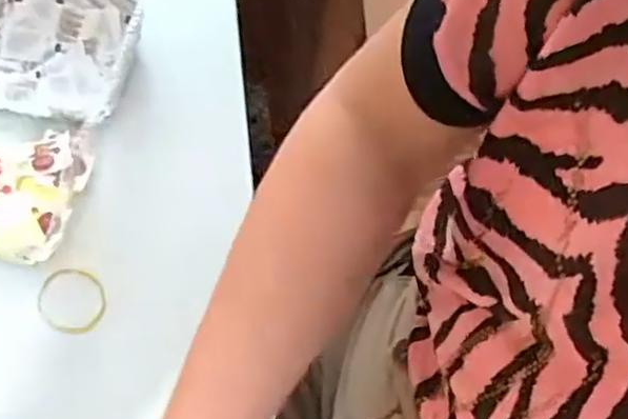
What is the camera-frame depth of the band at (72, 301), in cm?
43.5
